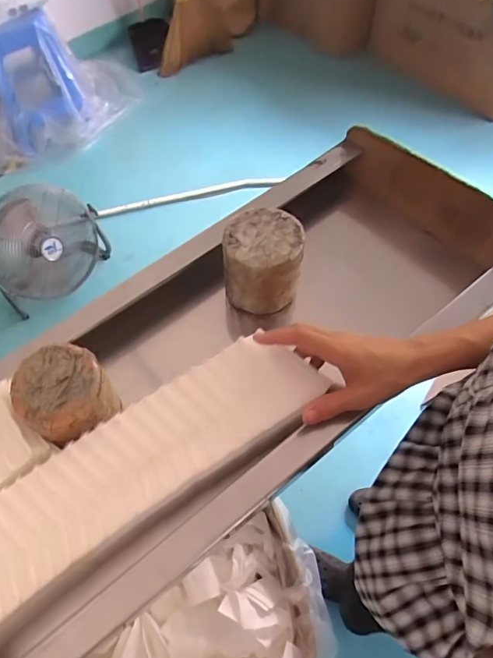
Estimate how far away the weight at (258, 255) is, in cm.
56.9
